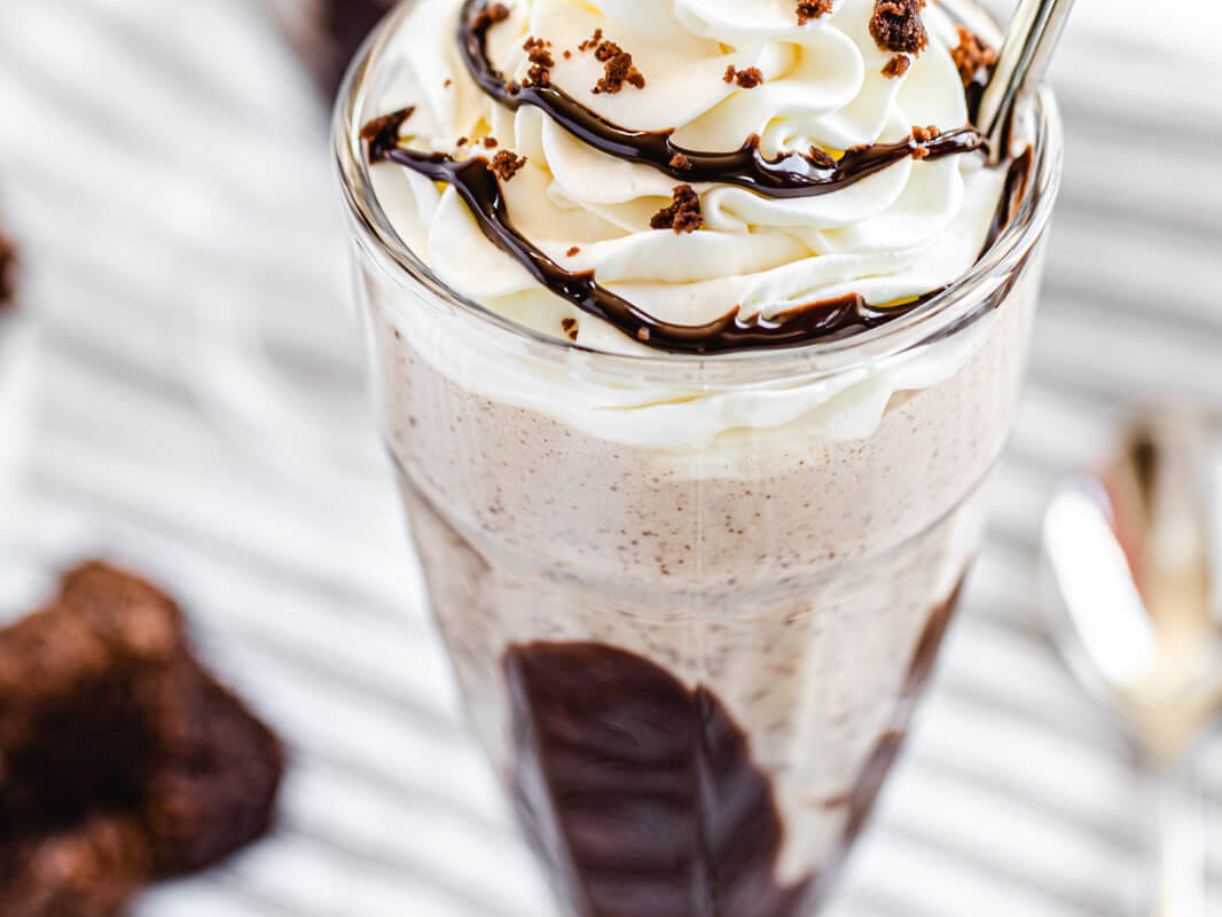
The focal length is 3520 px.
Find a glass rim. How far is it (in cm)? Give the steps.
Pixel: (704, 365)
Edge pixels: (345, 204), (1019, 266)
Apparent span = √((1019 − 345)² + (266 − 204)²) = 677 px
Real span ≈ 7.8 cm
Distance = focal length × real span / apparent span = 3520 × 7.8 / 677 = 40.6 cm
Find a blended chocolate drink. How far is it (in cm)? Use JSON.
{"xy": [694, 381], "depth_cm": 39.7}
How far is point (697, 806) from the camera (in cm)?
46.4
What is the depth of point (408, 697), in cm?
58.2
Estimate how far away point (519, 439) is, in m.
0.418
